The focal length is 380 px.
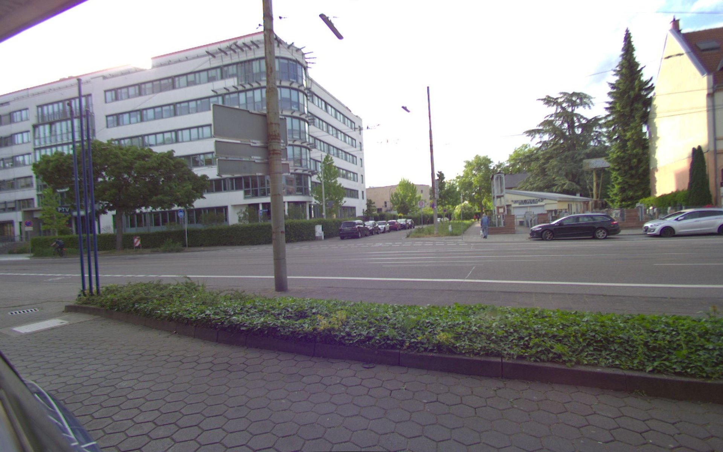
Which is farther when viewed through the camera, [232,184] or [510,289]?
[232,184]

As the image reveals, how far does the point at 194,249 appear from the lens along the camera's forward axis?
3411 cm

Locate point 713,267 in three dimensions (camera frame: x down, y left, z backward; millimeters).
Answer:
(1109, -9389, -9880)

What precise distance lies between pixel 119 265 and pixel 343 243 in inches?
618

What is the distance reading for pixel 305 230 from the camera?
33.3 meters

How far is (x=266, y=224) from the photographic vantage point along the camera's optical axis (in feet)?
128

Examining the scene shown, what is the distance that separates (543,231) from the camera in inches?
916

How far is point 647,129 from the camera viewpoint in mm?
37846

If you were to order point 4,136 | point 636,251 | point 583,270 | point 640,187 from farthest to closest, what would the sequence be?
point 4,136 → point 640,187 → point 636,251 → point 583,270

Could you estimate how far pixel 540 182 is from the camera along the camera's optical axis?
70.7m

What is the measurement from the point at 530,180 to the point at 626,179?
37.0m

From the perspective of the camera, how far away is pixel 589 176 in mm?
65599

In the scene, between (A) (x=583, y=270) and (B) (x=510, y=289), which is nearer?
(B) (x=510, y=289)

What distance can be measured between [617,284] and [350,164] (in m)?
59.9

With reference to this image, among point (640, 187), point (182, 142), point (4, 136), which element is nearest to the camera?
point (640, 187)

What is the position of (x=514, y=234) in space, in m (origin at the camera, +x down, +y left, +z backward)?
(0.67, -11.87, -28.04)

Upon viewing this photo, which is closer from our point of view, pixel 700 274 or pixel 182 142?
pixel 700 274

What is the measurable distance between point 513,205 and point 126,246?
41.3 meters

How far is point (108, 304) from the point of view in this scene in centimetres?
711

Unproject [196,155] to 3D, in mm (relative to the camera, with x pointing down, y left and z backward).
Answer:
(-7903, 18703, -43946)

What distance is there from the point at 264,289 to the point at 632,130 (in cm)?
4193

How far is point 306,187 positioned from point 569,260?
33.5 meters

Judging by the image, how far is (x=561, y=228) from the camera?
901 inches
